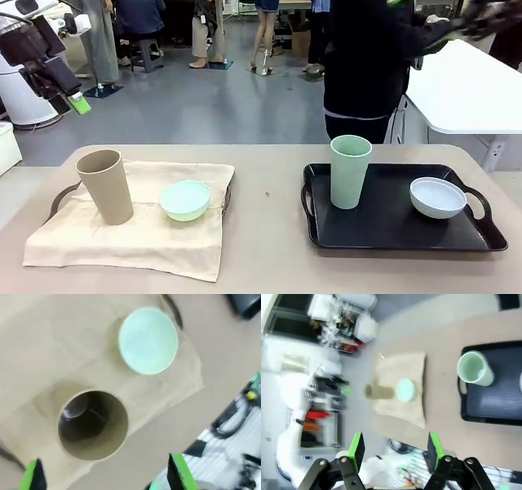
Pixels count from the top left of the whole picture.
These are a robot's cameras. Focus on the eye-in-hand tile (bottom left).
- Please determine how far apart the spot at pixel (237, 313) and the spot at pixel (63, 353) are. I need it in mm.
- Approximately 450 mm.
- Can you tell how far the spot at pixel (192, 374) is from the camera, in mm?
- Approximately 469 mm.
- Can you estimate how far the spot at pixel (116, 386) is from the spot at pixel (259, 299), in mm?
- Approximately 515 mm.
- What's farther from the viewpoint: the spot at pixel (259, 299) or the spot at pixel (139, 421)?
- The spot at pixel (259, 299).
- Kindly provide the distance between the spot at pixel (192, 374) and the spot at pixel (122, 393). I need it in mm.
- Approximately 157 mm.
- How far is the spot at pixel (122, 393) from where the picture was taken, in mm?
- Approximately 425 mm.
